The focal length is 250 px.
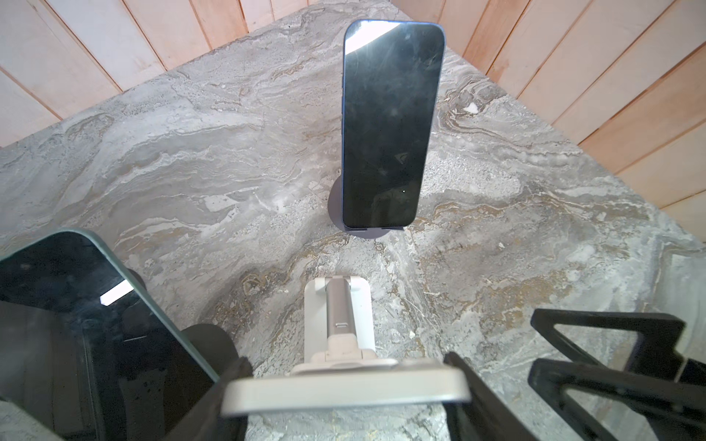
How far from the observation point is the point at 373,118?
0.189 meters

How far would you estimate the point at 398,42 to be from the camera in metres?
0.167

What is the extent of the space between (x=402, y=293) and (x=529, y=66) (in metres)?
0.407

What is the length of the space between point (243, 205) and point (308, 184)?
3.03 inches

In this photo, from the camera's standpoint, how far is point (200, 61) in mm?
361

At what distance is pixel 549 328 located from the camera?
198 millimetres

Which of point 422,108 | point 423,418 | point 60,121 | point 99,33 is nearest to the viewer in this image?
point 422,108

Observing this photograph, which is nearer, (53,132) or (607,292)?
(607,292)

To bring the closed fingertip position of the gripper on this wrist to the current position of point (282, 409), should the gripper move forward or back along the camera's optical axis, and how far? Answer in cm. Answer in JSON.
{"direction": "back", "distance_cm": 3.2}

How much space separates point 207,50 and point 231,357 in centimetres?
40.8

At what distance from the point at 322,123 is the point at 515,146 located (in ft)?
0.862

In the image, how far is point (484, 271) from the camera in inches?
10.63

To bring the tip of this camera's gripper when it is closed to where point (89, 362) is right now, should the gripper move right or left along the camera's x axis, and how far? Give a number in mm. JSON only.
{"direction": "left", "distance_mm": 138}

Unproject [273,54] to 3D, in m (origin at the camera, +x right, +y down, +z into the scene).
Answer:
(-0.110, -0.246, 0.375)

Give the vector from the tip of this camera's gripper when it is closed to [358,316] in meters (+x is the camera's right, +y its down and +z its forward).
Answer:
(0.013, 0.029, 0.144)

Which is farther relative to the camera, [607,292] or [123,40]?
[123,40]

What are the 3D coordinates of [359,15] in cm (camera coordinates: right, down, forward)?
(2.3, -33.7, 42.1)

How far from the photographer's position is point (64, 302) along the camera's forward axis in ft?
0.412

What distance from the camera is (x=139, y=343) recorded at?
0.142 metres

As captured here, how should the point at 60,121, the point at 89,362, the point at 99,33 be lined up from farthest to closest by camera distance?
the point at 60,121, the point at 99,33, the point at 89,362

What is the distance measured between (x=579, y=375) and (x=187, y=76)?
0.487 meters

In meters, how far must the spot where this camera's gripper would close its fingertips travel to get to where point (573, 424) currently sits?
0.122

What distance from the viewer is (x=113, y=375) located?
13.9cm

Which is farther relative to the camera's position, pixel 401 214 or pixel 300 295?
pixel 300 295

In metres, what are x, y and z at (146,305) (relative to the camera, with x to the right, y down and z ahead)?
(-0.113, 0.041, 0.141)

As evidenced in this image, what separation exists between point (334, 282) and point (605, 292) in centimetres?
29.6

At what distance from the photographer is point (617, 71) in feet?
1.067
